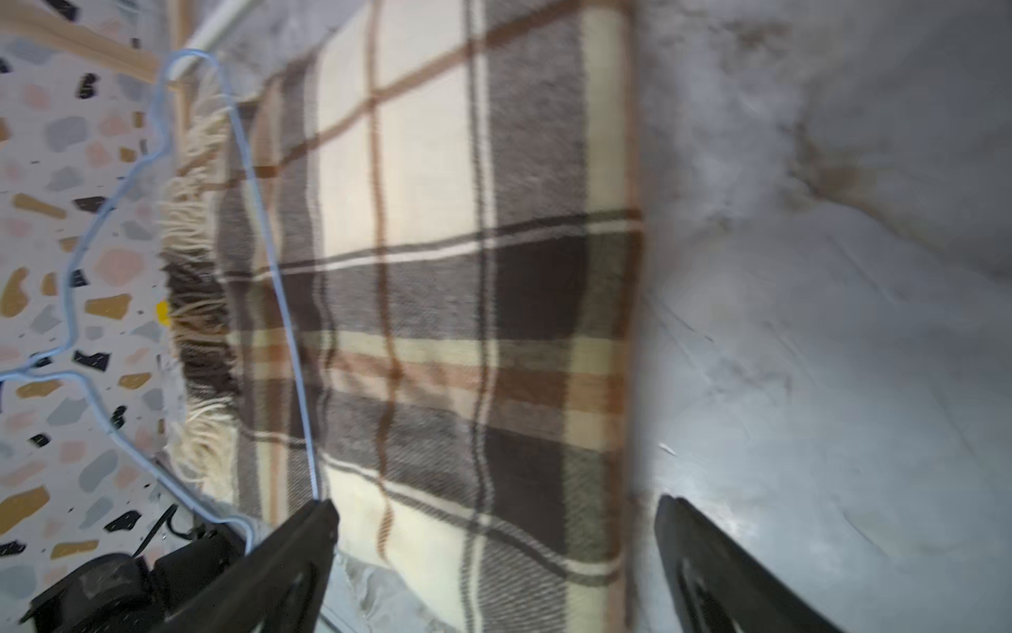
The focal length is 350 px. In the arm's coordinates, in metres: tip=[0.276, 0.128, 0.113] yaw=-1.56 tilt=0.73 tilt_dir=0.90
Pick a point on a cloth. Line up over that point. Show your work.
Cloth: at (444, 148)
Spot straight below the gripper: (582, 446)
Gap right in the picture ≈ -0.073 m
Gap up in the picture ≈ 0.126 m
Picture right, in the arm's axes = (cos(yaw), sin(yaw)) = (cos(-1.56), sin(-1.56)) = (0.011, -1.000)
Picture up, in the arm's axes = (-sin(yaw), cos(yaw)) = (1.000, 0.011)
Move = gap right × picture right + gap up × picture up = -0.073 × (0.011, -1.000) + 0.126 × (1.000, 0.011) = (0.125, 0.074) m
New position = tip + move = (0.276, 0.128) + (0.125, 0.074) = (0.401, 0.202) m
Distance to move = √(0.125² + 0.074²) = 0.145 m
Lined up to begin with (within 0.02 m)? 0.145 ≥ 0.02, so no
